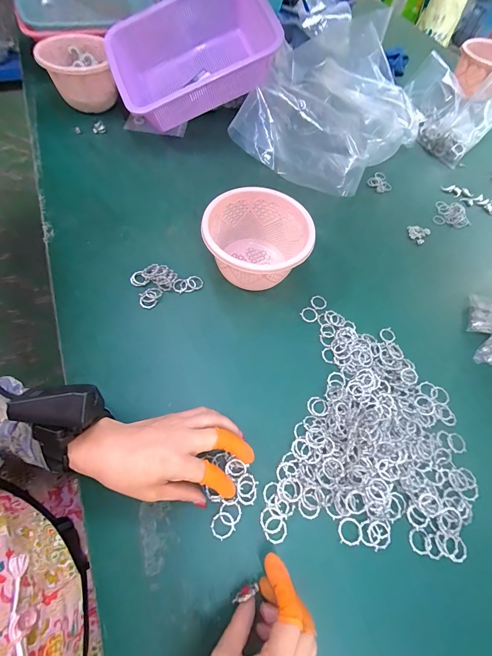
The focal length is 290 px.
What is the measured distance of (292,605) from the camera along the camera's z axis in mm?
234

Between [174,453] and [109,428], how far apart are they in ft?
0.24

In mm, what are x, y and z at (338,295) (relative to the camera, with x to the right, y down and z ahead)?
(144, -51, 453)

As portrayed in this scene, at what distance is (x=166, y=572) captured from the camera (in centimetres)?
27.9

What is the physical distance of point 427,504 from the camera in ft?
1.02

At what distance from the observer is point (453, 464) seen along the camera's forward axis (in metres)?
0.34

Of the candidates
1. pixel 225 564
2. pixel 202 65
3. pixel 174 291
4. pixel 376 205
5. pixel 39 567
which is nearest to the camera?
pixel 39 567

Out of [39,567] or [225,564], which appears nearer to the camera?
[39,567]

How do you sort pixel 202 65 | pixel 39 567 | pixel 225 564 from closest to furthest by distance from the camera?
pixel 39 567
pixel 225 564
pixel 202 65

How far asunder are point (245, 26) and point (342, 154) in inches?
13.72

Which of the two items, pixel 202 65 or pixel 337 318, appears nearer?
pixel 337 318

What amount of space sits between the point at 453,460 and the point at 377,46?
2.509 ft

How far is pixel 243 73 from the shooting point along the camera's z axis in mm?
524

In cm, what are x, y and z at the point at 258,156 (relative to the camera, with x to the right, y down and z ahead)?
(2.5, -32.9, 55.8)

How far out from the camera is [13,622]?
0.18 m

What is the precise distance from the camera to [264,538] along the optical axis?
296mm

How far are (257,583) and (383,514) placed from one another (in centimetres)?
14.7

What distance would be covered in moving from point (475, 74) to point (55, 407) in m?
1.08

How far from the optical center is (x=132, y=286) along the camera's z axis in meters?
0.43

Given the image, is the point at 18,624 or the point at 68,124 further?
the point at 68,124

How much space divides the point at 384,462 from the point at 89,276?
1.530ft

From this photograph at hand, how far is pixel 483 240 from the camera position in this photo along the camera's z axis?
53.2cm

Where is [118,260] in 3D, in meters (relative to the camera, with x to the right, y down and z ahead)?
(-0.197, -0.105, 0.450)
